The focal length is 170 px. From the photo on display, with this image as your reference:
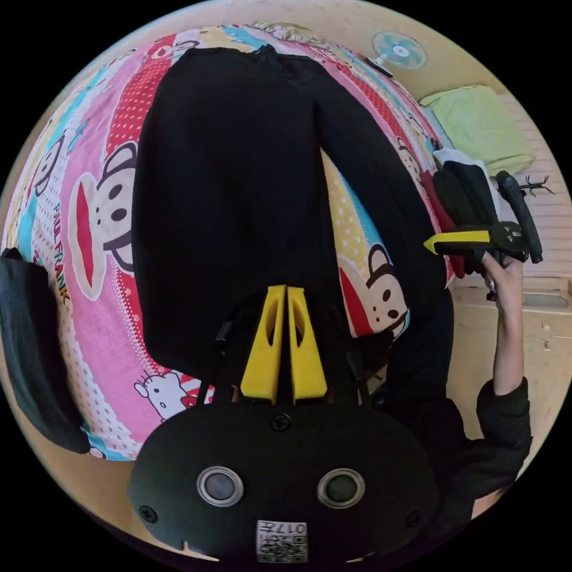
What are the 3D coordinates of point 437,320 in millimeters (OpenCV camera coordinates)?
(473, 93, 408)

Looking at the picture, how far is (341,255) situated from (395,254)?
0.128m

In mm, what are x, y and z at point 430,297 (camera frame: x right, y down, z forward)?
(338, 14, 319)

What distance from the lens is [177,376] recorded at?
153 mm

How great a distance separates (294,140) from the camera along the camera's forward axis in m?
0.170

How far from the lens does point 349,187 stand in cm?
23.0

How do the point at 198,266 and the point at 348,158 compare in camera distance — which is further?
the point at 348,158

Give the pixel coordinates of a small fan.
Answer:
(397, 50)

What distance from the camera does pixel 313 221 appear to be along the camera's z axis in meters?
0.194

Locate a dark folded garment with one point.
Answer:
(36,351)

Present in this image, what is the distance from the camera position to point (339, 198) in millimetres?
223

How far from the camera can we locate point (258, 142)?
0.159m

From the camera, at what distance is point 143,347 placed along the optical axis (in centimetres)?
14.1

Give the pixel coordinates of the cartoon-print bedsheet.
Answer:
(90, 239)

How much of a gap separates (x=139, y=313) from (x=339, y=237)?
0.270 metres

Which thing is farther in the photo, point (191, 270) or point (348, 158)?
point (348, 158)

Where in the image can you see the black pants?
(227, 196)

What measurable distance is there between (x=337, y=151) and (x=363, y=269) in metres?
0.194

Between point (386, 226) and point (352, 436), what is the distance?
0.991ft

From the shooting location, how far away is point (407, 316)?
0.292m
